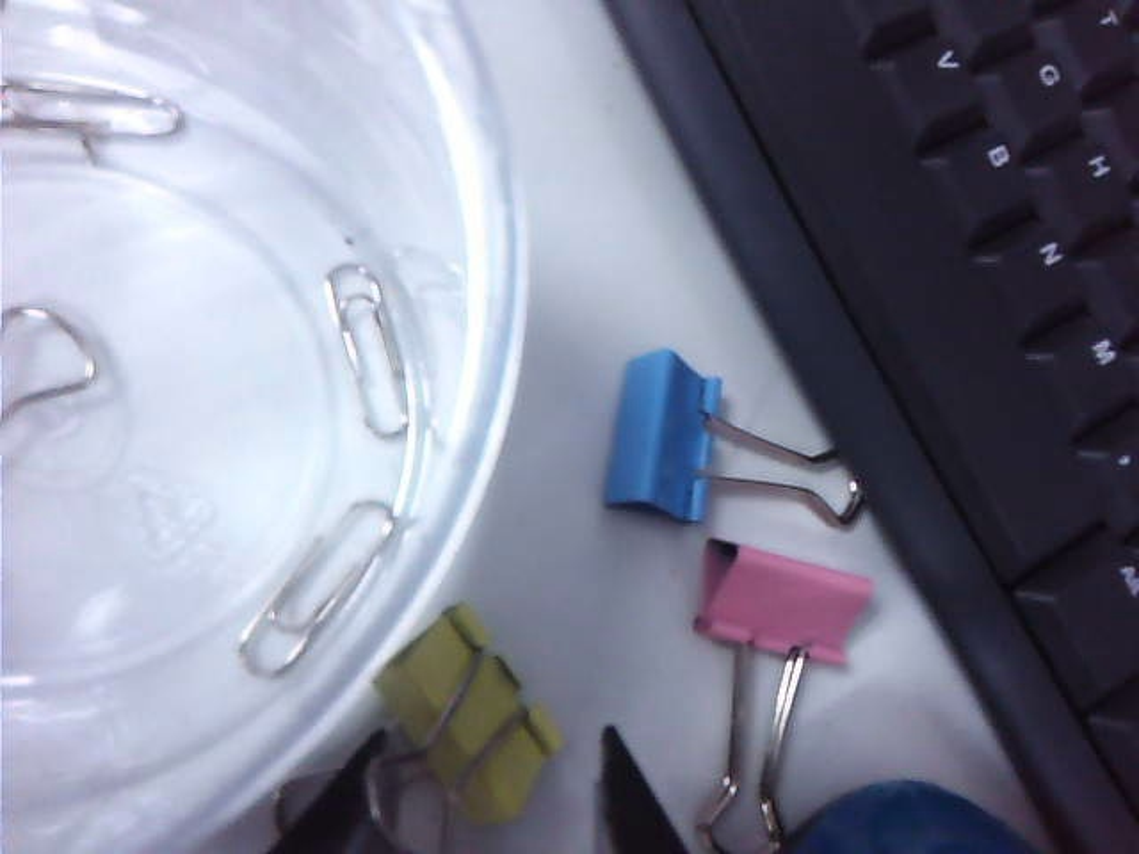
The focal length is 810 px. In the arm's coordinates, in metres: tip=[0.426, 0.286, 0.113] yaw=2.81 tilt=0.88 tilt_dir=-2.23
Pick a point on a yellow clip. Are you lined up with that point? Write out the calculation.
Yellow clip: pixel (467, 714)
Going straight down, the gripper lands at: (469, 725)
Error right in the image ≈ 0.000 m
Error up in the image ≈ 0.001 m
Image right, in the arm's axes = (cos(yaw), sin(yaw)) = (cos(2.81), sin(2.81)) = (-0.946, 0.326)
Image up, in the arm's axes = (-sin(yaw), cos(yaw)) = (-0.326, -0.946)
Move = error right × image right + error up × image up = 0.000 × (-0.946, 0.326) + 0.001 × (-0.326, -0.946) = (0.000, -0.001) m
Goal = tip + move = (0.426, 0.286) + (0.000, -0.001) = (0.426, 0.285) m
Distance to move = √(0.000² + (-0.001)²) = 0.001 m
Lined up (within 0.02 m)? 0.001 < 0.02, so yes
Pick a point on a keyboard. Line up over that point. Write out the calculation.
Keyboard: pixel (961, 267)
Going straight down, the gripper lands at: (469, 725)
Error right in the image ≈ 0.076 m
Error up in the image ≈ 0.075 m
Image right, in the arm's axes = (cos(yaw), sin(yaw)) = (cos(2.81), sin(2.81)) = (-0.946, 0.326)
Image up, in the arm's axes = (-sin(yaw), cos(yaw)) = (-0.326, -0.946)
Move = error right × image right + error up × image up = 0.076 × (-0.946, 0.326) + 0.075 × (-0.326, -0.946) = (-0.096, -0.046) m
Goal = tip + move = (0.426, 0.286) + (-0.096, -0.046) = (0.330, 0.240) m
Distance to move = √((-0.096)² + (-0.046)²) = 0.106 m
Lined up before moving (within 0.02 m)? 0.106 ≥ 0.02, so no
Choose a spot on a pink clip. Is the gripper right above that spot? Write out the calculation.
Pink clip: pixel (783, 607)
Going straight down, the gripper lands at: (469, 725)
Error right in the image ≈ 0.051 m
Error up in the image ≈ 0.018 m
Image right, in the arm's axes = (cos(yaw), sin(yaw)) = (cos(2.81), sin(2.81)) = (-0.946, 0.326)
Image up, in the arm's axes = (-sin(yaw), cos(yaw)) = (-0.326, -0.946)
Move = error right × image right + error up × image up = 0.051 × (-0.946, 0.326) + 0.018 × (-0.326, -0.946) = (-0.054, 0.000) m
Goal = tip + move = (0.426, 0.286) + (-0.054, 0.000) = (0.372, 0.286) m
Distance to move = √((-0.054)² + 0.000²) = 0.054 m
Lined up (within 0.02 m)? 0.054 ≥ 0.02, so no
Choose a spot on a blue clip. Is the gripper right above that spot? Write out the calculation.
Blue clip: pixel (662, 456)
Going straight down, the gripper lands at: (469, 725)
Error right in the image ≈ 0.027 m
Error up in the image ≈ 0.040 m
Image right, in the arm's axes = (cos(yaw), sin(yaw)) = (cos(2.81), sin(2.81)) = (-0.946, 0.326)
Image up, in the arm's axes = (-sin(yaw), cos(yaw)) = (-0.326, -0.946)
Move = error right × image right + error up × image up = 0.027 × (-0.946, 0.326) + 0.040 × (-0.326, -0.946) = (-0.039, -0.029) m
Goal = tip + move = (0.426, 0.286) + (-0.039, -0.029) = (0.387, 0.257) m
Distance to move = √((-0.039)² + (-0.029)²) = 0.049 m
Lined up (within 0.02 m)? 0.049 ≥ 0.02, so no
